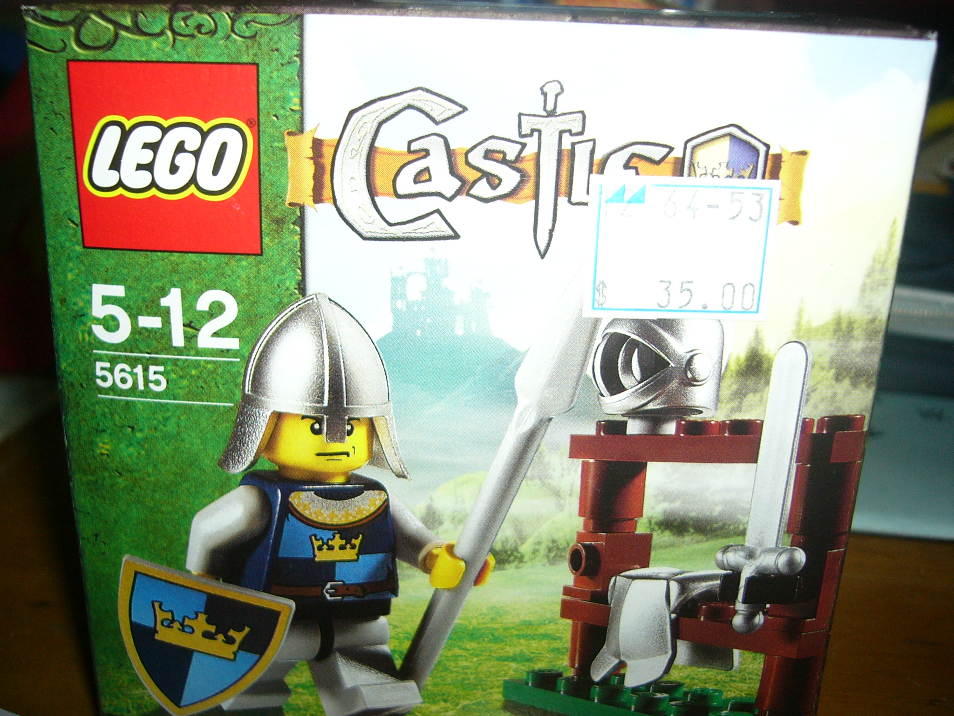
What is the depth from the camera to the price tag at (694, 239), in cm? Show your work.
Edges: (593, 217), (777, 217)
True size across the line of sight ≈ 2.5 cm
Size in pixels = 777 - 593 = 184 px
Focal length ≈ 960 px
Distance = focal length * true size / size in pixels = 960 * 2.5 / 184 = 13.0 cm
